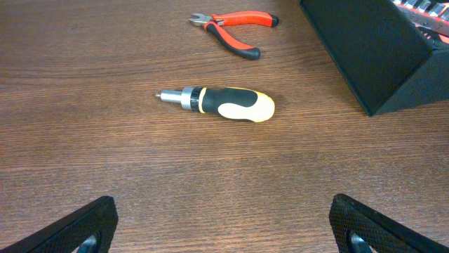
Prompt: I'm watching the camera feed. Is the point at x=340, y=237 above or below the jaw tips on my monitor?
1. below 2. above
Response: 1

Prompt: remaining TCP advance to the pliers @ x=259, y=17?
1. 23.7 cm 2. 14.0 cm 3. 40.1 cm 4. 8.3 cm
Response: 1

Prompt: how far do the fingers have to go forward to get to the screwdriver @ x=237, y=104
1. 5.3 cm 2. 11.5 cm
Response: 2

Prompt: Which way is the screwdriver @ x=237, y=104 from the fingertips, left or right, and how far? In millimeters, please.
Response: 11 mm to the right

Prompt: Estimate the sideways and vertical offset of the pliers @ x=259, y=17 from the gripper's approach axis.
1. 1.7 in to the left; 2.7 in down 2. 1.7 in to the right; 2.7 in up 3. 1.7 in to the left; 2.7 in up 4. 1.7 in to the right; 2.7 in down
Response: 2

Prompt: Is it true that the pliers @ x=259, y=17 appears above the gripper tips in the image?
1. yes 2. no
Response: 1

